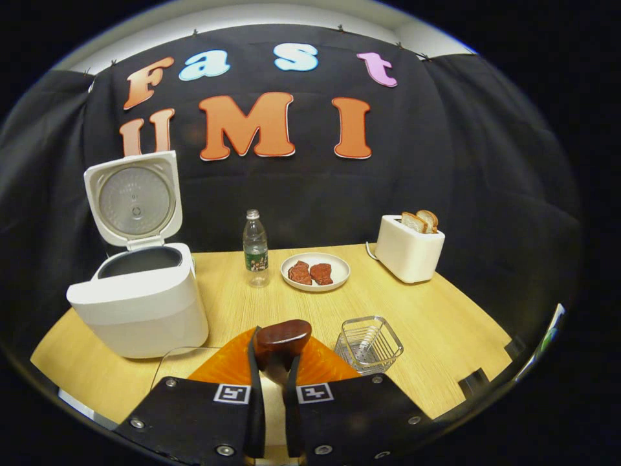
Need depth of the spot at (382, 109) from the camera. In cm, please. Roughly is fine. 71 centimeters
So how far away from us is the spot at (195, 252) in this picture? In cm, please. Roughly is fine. 79 centimeters
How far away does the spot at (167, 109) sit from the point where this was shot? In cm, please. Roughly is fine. 55 centimeters
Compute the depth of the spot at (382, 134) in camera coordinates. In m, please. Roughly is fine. 0.75 meters
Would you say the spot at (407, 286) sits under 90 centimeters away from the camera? yes
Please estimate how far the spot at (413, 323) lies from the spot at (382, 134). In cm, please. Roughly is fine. 79 centimeters
